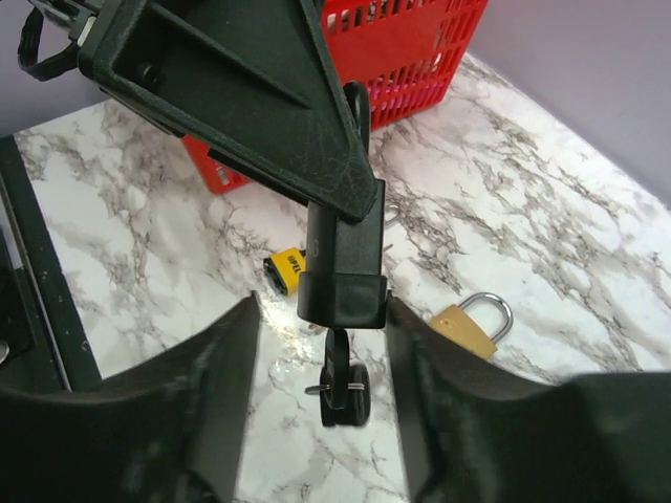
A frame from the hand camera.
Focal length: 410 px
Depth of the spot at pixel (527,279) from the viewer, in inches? 19.2 in.
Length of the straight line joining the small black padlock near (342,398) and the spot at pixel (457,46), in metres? 0.531 m.
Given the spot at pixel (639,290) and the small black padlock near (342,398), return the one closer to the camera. The small black padlock near (342,398).
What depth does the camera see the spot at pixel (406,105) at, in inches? 23.3 in.
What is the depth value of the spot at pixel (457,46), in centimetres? 53.7 cm.
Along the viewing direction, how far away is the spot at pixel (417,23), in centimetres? 46.1 cm.
